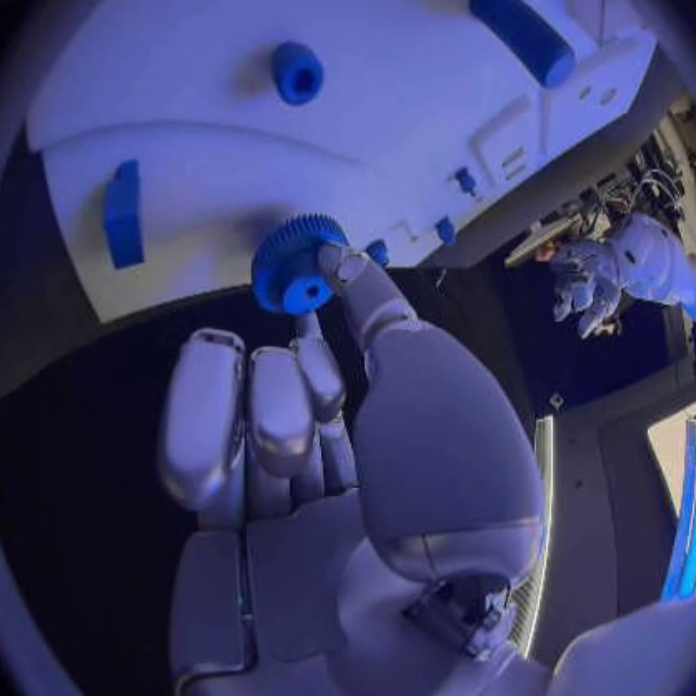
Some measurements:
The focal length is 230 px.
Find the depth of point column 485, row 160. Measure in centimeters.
13.8
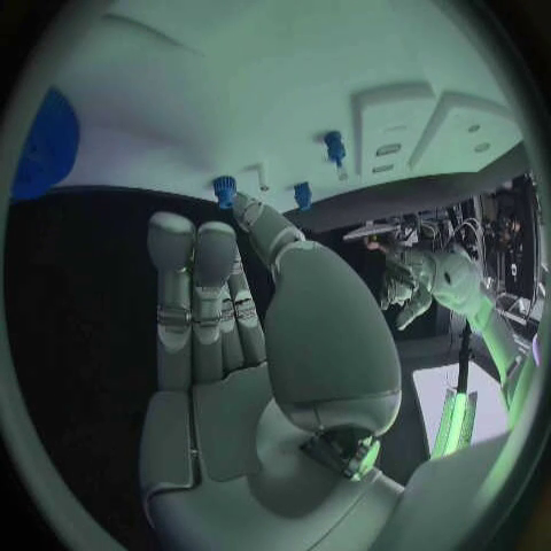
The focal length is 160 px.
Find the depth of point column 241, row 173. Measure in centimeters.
12.9
